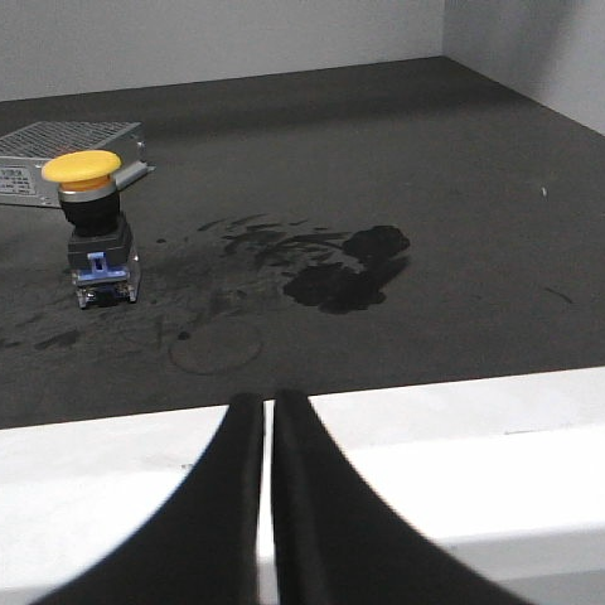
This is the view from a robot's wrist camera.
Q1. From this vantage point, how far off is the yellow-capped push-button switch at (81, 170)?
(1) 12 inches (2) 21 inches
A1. 1

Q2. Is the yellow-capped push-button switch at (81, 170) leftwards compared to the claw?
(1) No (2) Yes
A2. 2

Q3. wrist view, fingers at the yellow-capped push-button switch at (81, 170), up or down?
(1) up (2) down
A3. 1

